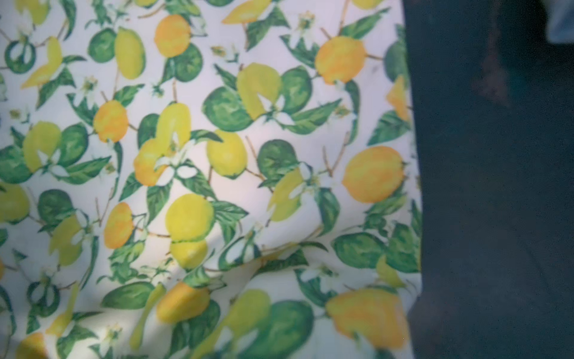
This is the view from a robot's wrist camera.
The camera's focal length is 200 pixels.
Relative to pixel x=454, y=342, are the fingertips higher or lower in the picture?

Higher

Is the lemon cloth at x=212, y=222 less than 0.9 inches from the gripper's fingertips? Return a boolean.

False

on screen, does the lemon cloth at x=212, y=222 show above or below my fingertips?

Above

